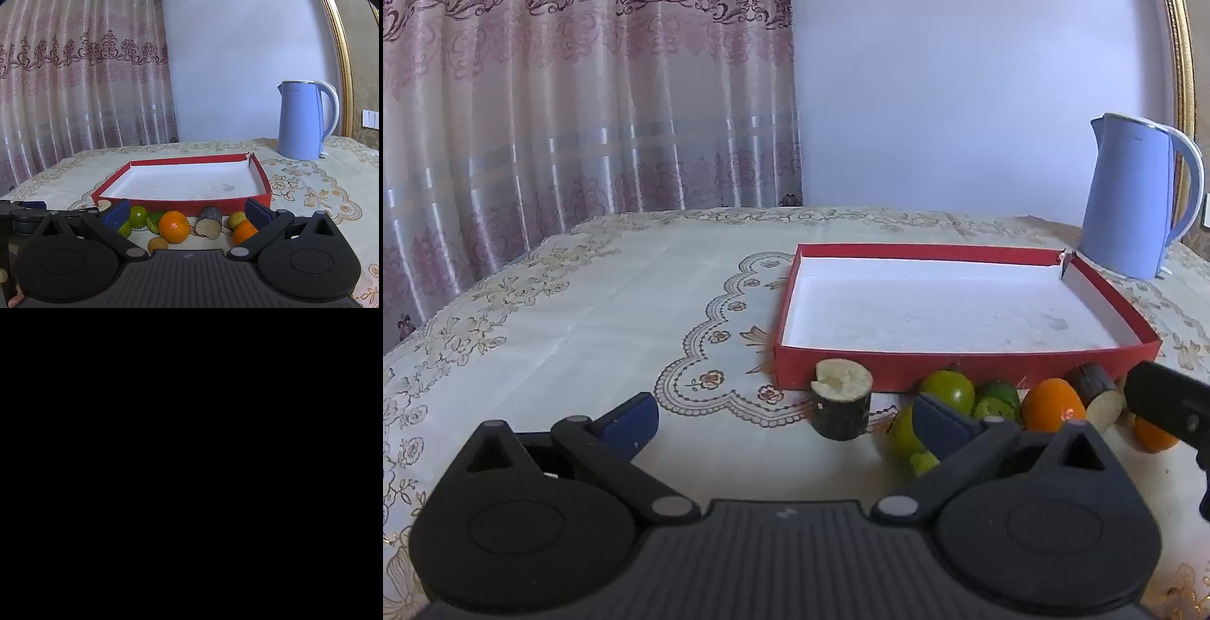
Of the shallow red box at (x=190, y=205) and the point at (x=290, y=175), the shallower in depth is the shallow red box at (x=190, y=205).
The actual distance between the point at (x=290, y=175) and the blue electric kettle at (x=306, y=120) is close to 0.177 metres.
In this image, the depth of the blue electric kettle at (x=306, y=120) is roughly 0.409 metres.
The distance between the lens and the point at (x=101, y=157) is 0.651 metres.
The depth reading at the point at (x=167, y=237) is 0.210 metres.
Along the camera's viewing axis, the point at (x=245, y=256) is 0.054 metres out.
